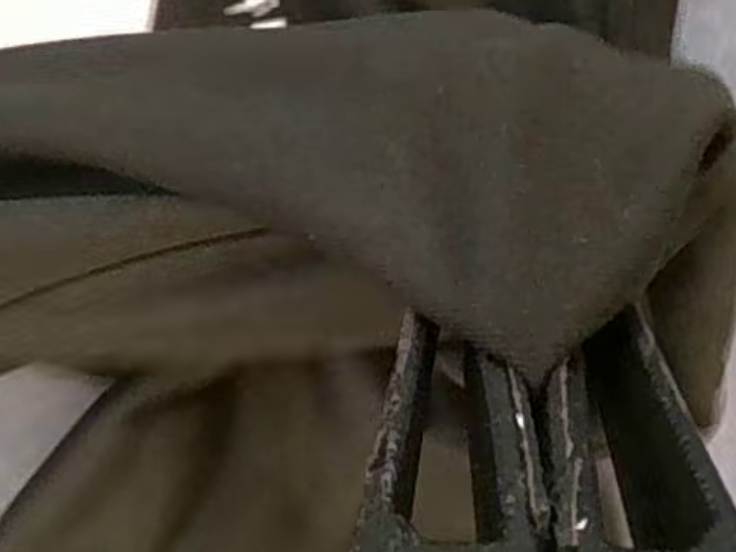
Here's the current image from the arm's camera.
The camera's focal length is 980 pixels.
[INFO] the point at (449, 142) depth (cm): 12.9
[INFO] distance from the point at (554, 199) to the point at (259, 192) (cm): 4.6
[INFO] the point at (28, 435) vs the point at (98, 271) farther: point at (28, 435)
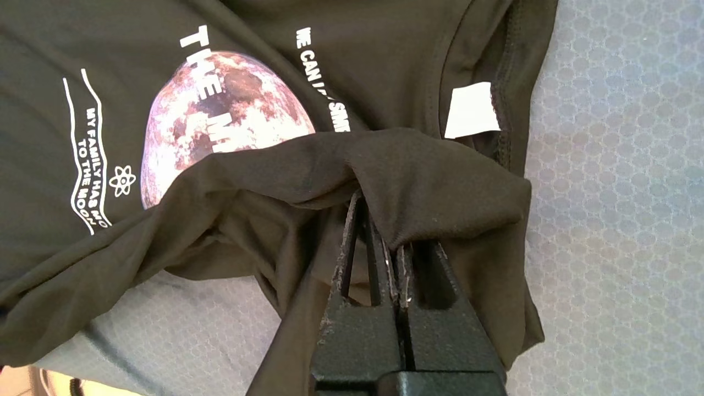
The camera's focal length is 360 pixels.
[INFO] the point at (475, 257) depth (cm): 13.1
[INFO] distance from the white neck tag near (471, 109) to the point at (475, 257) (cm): 7.9
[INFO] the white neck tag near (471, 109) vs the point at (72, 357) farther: point at (72, 357)
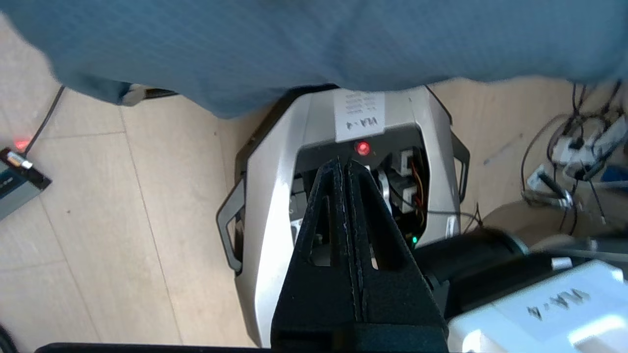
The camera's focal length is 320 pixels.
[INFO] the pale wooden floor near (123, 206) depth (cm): 76.1
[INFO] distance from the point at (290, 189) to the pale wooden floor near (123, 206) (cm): 44.9
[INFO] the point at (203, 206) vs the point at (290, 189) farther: point at (203, 206)
